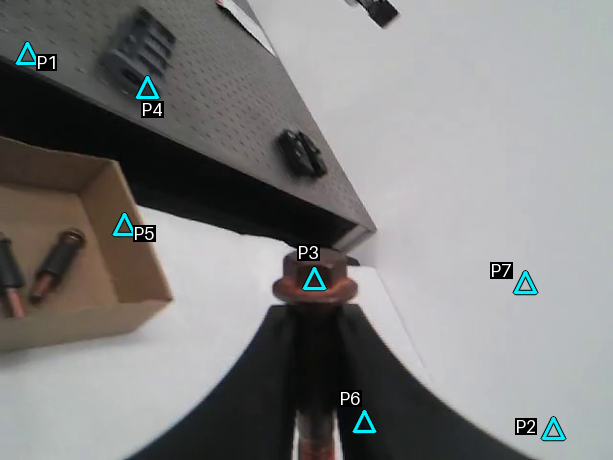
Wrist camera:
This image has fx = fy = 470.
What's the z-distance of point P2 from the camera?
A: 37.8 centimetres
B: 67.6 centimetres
B: 67.6 centimetres
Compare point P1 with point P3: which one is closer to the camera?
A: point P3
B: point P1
A: point P3
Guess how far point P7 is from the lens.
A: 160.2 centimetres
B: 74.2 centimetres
B: 74.2 centimetres
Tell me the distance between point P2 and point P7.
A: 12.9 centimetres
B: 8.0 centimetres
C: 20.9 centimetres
C: 20.9 centimetres
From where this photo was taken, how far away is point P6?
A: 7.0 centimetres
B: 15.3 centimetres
A: 7.0 centimetres
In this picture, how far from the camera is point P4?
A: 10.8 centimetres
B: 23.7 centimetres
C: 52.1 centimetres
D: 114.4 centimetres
C: 52.1 centimetres
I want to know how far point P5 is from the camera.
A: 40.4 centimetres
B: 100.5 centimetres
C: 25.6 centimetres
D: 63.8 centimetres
A: 40.4 centimetres
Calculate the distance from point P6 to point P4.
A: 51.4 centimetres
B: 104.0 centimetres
A: 51.4 centimetres
